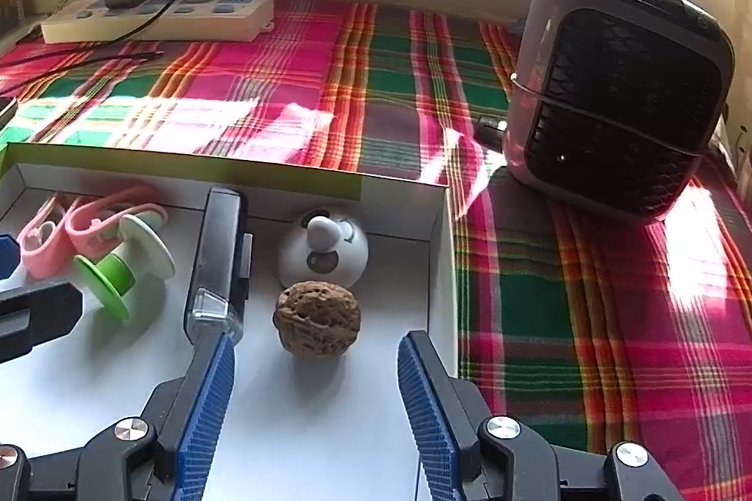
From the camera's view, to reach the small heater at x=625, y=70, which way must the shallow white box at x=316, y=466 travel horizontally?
Right.
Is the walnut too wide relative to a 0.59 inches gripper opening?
Yep.
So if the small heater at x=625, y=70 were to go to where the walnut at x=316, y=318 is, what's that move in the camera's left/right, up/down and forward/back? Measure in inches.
5.7 inches to the left; 4.1 inches down; 0.4 inches back.
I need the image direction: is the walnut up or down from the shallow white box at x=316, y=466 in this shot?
Up.
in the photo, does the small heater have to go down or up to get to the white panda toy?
Down.
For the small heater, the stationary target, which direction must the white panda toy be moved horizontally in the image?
Right.
